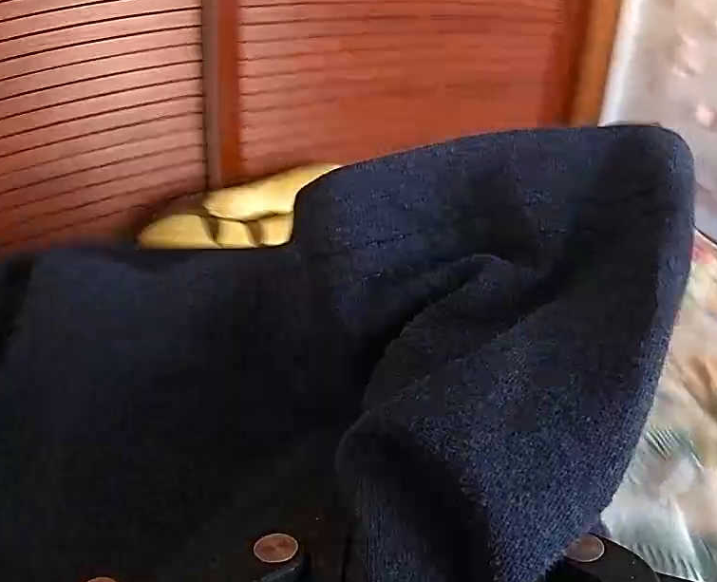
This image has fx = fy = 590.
- Give me the direct distance from the surface at (498, 17) to the surface at (173, 171). In cm, please. Write numbers in words.
- Sixty-five centimetres.
- Of the surface at (227, 211) and the surface at (124, 226), which sits deeper in the scene?
- The surface at (124, 226).
- camera to the surface at (498, 17) distance pls
In cm, please. Write numbers in words.
- One hundred centimetres.
- Please give distance of the surface at (120, 194) from the surface at (301, 65). In cm, please. Write numbers in words.
- Thirty-three centimetres.
- Give me the depth of the surface at (173, 171). In cm, please. Write numbers in words.
- Eighty-four centimetres.
